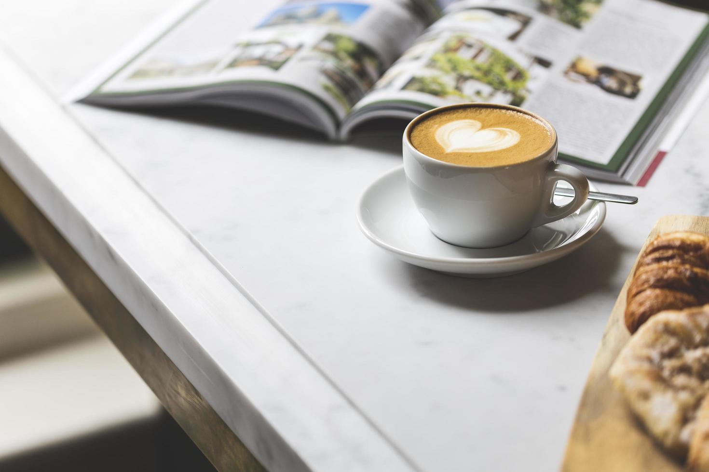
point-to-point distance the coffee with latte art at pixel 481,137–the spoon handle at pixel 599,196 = 8.5 cm.
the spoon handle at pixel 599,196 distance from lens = 66.9 cm.
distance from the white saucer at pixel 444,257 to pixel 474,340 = 5.3 cm.
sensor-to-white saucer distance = 62.4 cm.
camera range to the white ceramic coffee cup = 62.4 cm.
